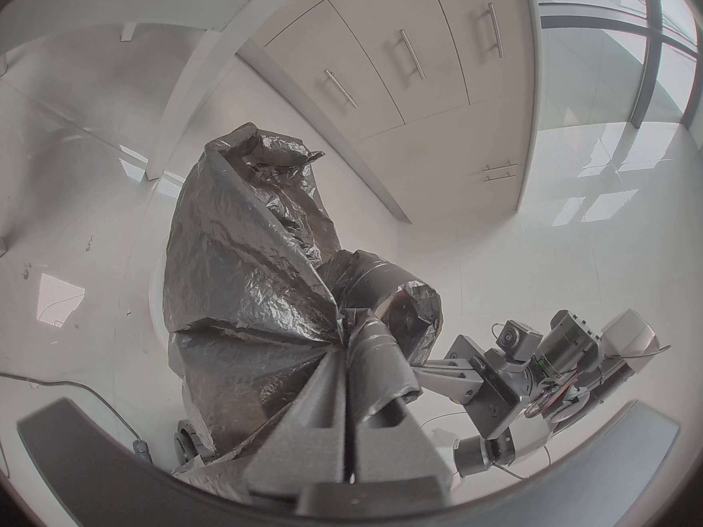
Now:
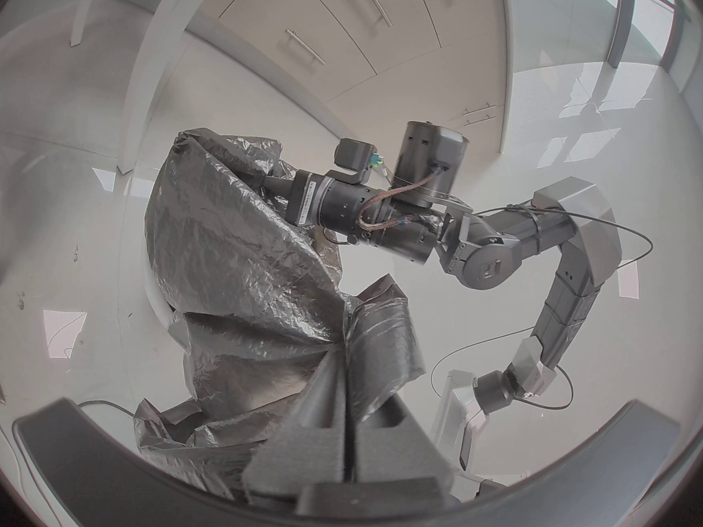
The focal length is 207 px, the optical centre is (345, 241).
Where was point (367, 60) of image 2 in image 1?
[397, 109]
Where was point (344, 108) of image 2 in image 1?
[369, 151]
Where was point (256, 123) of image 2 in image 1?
hidden
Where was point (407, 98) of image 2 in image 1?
[431, 149]
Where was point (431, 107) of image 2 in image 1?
[454, 160]
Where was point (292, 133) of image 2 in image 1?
[316, 168]
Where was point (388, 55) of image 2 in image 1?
[418, 107]
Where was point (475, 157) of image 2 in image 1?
[491, 212]
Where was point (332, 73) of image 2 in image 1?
[363, 117]
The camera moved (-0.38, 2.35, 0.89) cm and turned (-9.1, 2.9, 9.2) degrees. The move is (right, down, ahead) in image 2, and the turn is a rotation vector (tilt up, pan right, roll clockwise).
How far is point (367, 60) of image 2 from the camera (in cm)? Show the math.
In image 1: (397, 109)
Lens distortion: too large to triangulate
Depth by eye ≈ 51.1 cm
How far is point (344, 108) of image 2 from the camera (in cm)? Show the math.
In image 1: (369, 151)
Lens distortion: too large to triangulate
Depth by eye ≈ 71.7 cm
